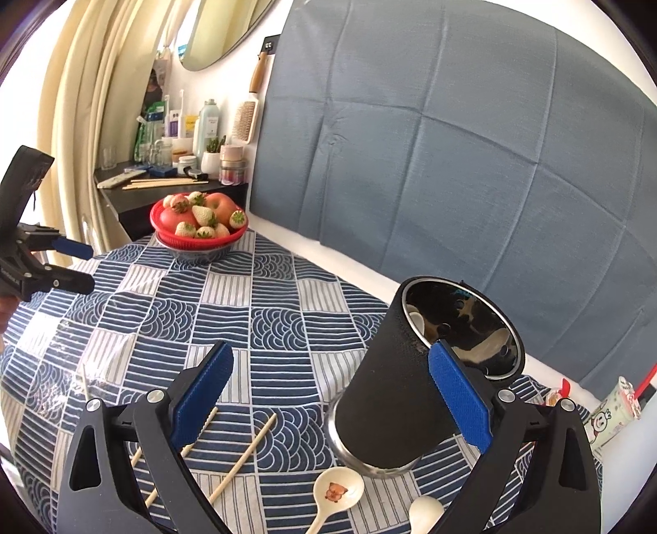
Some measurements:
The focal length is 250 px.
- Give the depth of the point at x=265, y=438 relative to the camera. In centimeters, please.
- 19.3cm
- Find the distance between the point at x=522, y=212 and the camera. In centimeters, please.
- 29.9cm
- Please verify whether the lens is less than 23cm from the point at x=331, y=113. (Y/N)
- N
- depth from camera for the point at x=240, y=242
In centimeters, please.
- 46.9cm
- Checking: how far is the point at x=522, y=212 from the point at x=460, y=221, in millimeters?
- 109mm
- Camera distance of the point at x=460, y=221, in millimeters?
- 365mm
